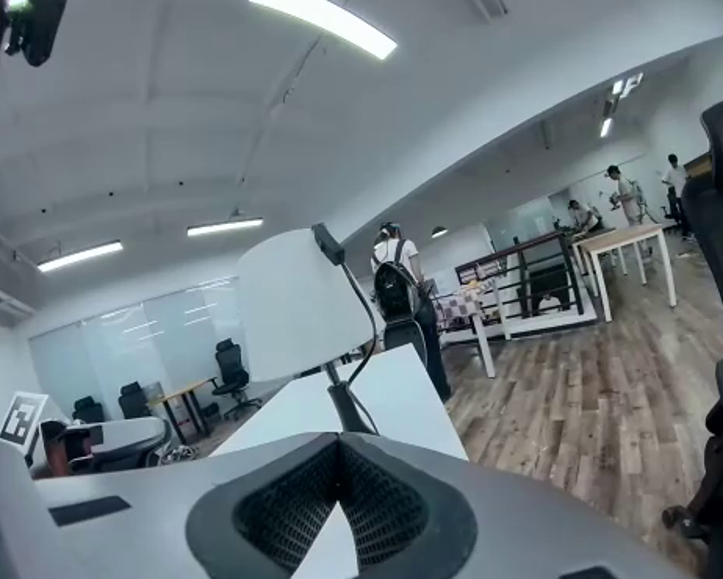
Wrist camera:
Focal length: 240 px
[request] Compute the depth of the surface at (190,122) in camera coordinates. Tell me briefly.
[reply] Close to 2.22 metres.
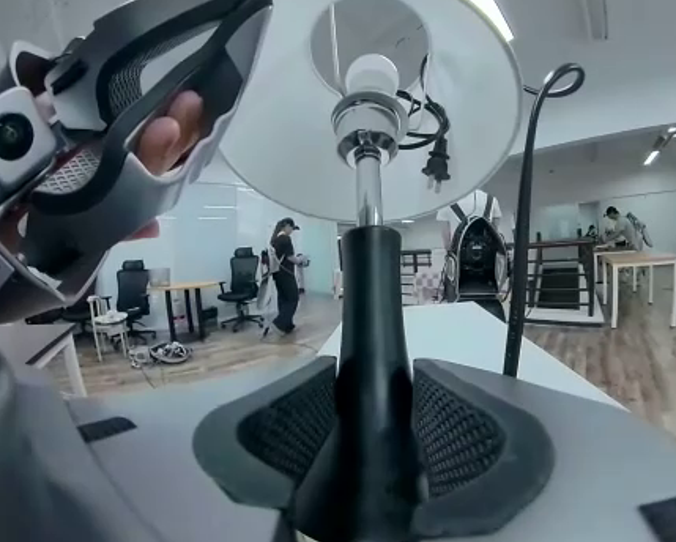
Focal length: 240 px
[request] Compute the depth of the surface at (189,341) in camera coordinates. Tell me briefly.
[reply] Close to 3.03 metres.
